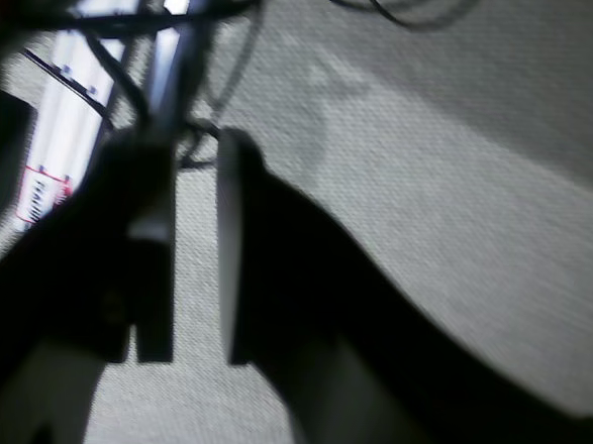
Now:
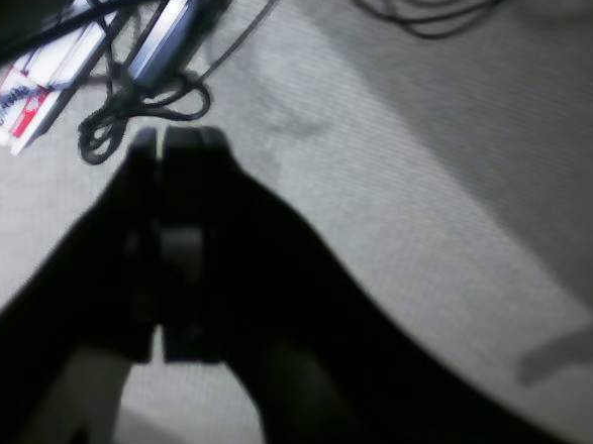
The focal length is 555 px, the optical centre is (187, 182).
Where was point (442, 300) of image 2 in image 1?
[535, 271]
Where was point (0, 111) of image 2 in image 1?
[30, 209]
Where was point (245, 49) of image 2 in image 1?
[245, 80]
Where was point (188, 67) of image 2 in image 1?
[193, 114]
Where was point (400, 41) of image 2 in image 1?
[400, 31]
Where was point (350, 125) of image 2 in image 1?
[375, 126]
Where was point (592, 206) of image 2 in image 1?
out of view
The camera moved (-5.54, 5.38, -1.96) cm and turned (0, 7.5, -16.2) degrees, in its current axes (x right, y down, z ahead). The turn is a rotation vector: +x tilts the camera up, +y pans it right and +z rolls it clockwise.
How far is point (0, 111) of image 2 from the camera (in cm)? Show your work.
Same point in image 1: (30, 209)
Lens distortion: small
Without the rotation = (30, 209) rotated by (0, -7.5, 16.2) degrees = (-52, 153)
Disparity in x = -52 - 0 = -52 px
Pixels from centre = -52 - 187 = -239 px
Depth = (focal length * move right - pixels from centre * move ahead) / disparity = (555 * (-5.54) - (-239) * (-1.96)) / (-52) = (-3074.7 - 468.44) / (-52) = -3543.14 / (-52) = 68.1 cm
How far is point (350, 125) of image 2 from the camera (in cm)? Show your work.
Same point in image 1: (375, 126)
Lens distortion: small
Without the rotation = (375, 126) rotated by (0, -7.5, 16.2) degrees = (306, 171)
Disparity in y = 171 - 125 = 46 px
Pixels from centre = 171 - 182 = -11 px
Depth = (focal length * move down - pixels from centre * move ahead) / disparity = (555 * 5.38 - (-11) * (-1.96)) / 46 = (2985.9 - 21.56) / 46 = 2964.34 / 46 = 64.4 cm
